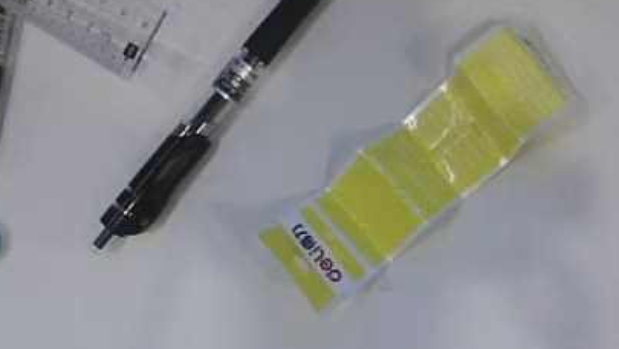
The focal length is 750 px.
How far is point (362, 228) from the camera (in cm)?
28.2
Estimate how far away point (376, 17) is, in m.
0.29
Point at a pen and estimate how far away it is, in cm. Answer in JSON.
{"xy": [147, 195], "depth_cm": 28.3}
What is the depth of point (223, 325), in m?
0.29
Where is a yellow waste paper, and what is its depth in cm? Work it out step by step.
Location: (505, 92)
Edges: (390, 135), (453, 205)
Span in pixels = √((453 - 390)² + (205 - 135)²) = 94 px
Physical span ≈ 3.5 cm
Depth = focal length × physical span / span in pixels = 750 × 3.5 / 94 = 27.9 cm
